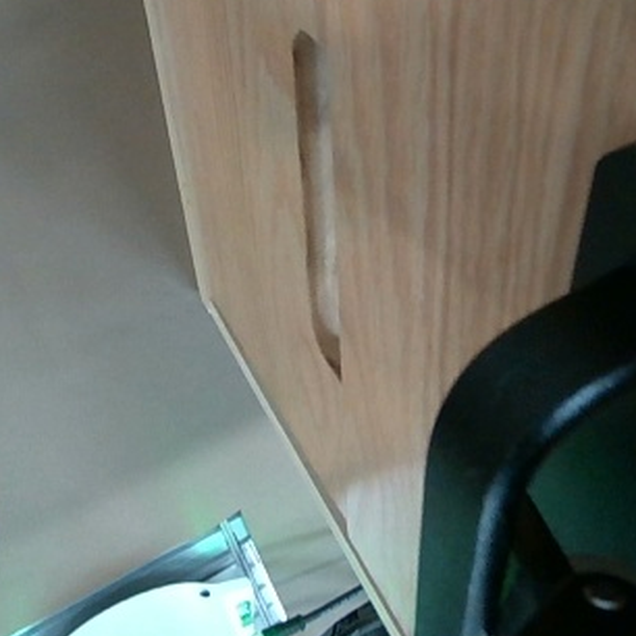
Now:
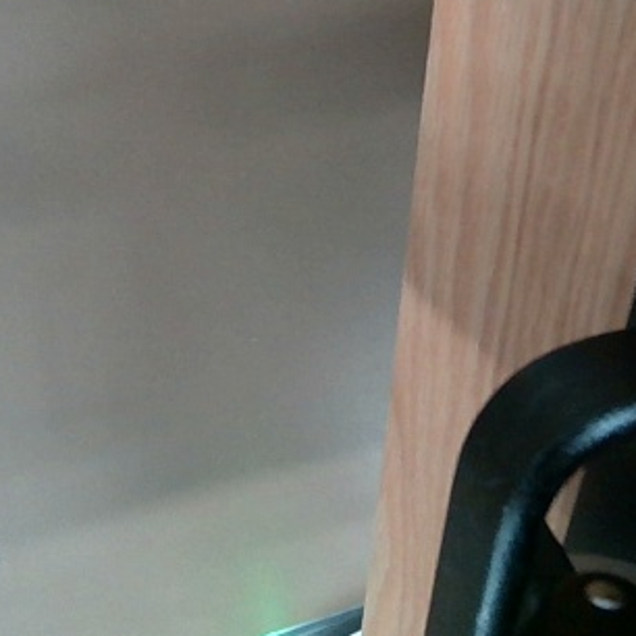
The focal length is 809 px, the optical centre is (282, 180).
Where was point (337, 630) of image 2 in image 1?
[66, 624]
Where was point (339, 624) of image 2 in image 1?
[66, 619]
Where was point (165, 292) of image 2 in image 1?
out of view
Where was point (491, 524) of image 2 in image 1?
on the gripper
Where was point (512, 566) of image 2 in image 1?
on the gripper
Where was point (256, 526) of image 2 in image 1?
out of view
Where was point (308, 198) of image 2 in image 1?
out of view
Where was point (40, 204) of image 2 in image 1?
out of view
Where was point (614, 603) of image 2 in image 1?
on the gripper
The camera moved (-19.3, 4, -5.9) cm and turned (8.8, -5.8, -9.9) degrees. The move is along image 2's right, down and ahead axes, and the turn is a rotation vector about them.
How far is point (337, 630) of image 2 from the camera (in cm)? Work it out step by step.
In image 1: (66, 624)
Lens distortion: small
Corrected for the turn = (66, 624) rotated by (-8.8, 5.8, 9.9) degrees = (46, 744)
Disparity in x = 46 - 337 = -291 px
Pixels from centre = 46 - 282 = -236 px
Depth = (focal length * move right - pixels from centre * move ahead) / disparity = (809 * (-19.3) - (-236) * (-5.9)) / (-291) = (-15613.7 - 1392.4) / (-291) = -17006.1 / (-291) = 58.4 cm
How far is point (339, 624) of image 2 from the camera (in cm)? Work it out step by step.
In image 1: (66, 619)
Lens distortion: small
Corrected for the turn = (66, 619) rotated by (-8.8, 5.8, 9.9) degrees = (47, 738)
Disparity in x = 47 - 339 = -292 px
Pixels from centre = 47 - 282 = -235 px
Depth = (focal length * move right - pixels from centre * move ahead) / disparity = (809 * (-19.3) - (-235) * (-5.9)) / (-292) = (-15613.7 - 1386.5) / (-292) = -17000.2 / (-292) = 58.2 cm
